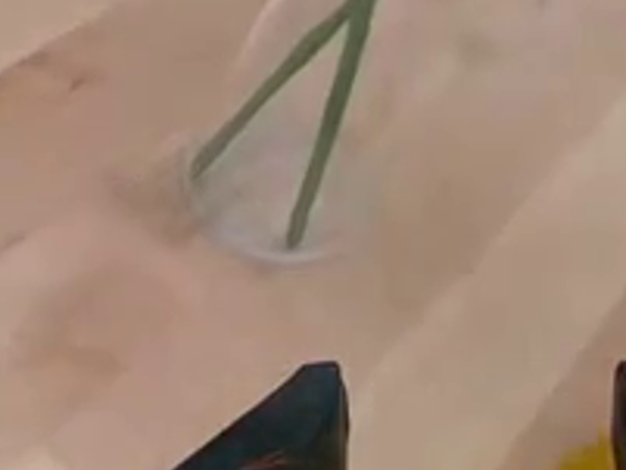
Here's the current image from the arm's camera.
Prompt: Find the depth of the point at <263, 431>. Answer in a sentence.
Response: The point at <263, 431> lies at roughly 9 centimetres from the camera.

Prompt: Camera-to-point at <571, 141> range? Answer in a sentence.
Response: The camera is separated from the point at <571, 141> by 37 centimetres.

Prompt: What's the spatial distance between the point at <453, 203> and the point at <263, 431>? Answer in a sentence.
Response: A string stretched from the point at <453, 203> to the point at <263, 431> would measure 26 centimetres.

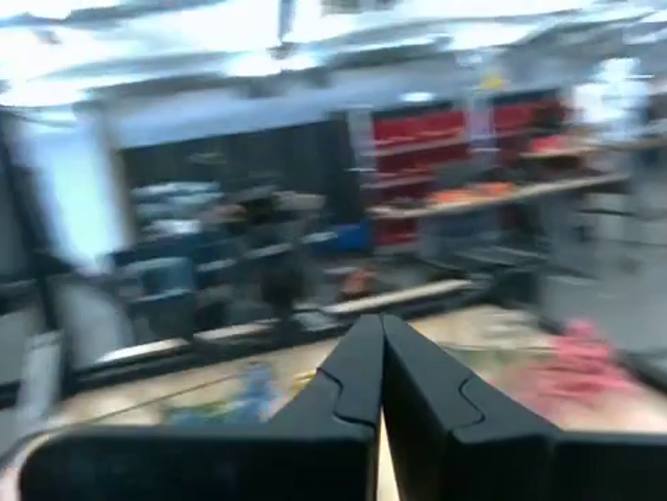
Prompt: Find the depth of the point at <353, 380>. Answer in a sentence.
Response: The point at <353, 380> lies at roughly 7 centimetres from the camera.

Prompt: Camera-to-point at <291, 41> range? Answer in a sentence.
Response: The camera is separated from the point at <291, 41> by 417 centimetres.

Prompt: What's the spatial distance between the point at <439, 110> and the point at <546, 383>? Answer in a sentence.
Response: A string stretched from the point at <439, 110> to the point at <546, 383> would measure 407 centimetres.

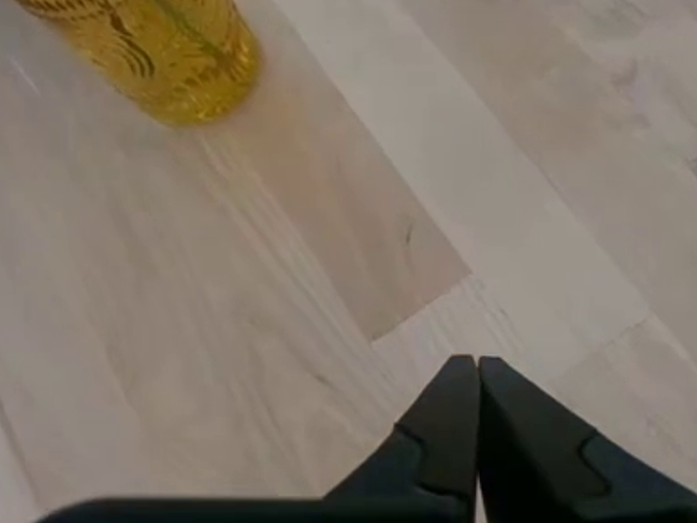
Prompt: Find the depth of the point at <387, 261>. Answer in a sentence.
Response: The point at <387, 261> lies at roughly 23 centimetres from the camera.

Prompt: Camera-to-point at <593, 371> range? Answer in a sentence.
Response: The camera is separated from the point at <593, 371> by 20 centimetres.

Prompt: What's the spatial distance between the point at <387, 261> and the point at <617, 187>? Answer in a sentence.
Response: A string stretched from the point at <387, 261> to the point at <617, 187> would measure 10 centimetres.

